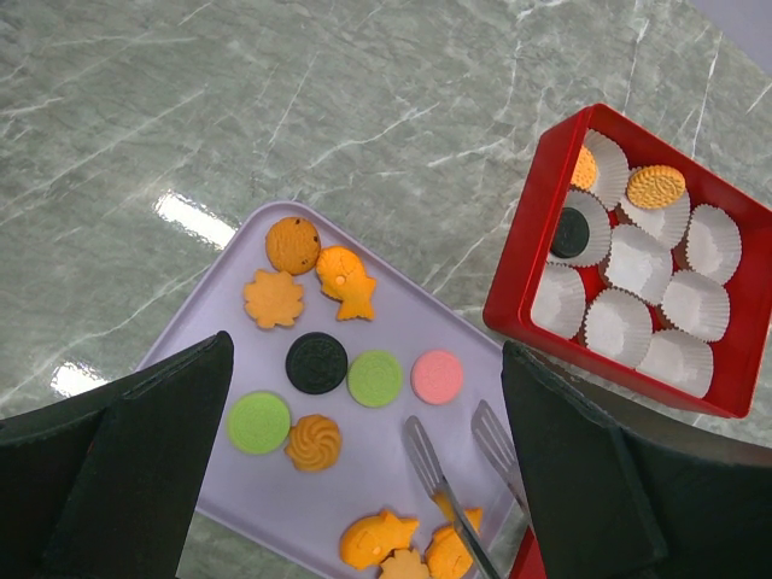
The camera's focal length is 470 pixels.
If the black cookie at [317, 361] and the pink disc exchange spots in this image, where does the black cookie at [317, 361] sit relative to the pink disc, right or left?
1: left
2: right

2

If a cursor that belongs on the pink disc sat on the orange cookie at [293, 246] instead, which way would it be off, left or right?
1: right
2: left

2

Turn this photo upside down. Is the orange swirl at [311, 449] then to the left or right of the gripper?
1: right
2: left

1

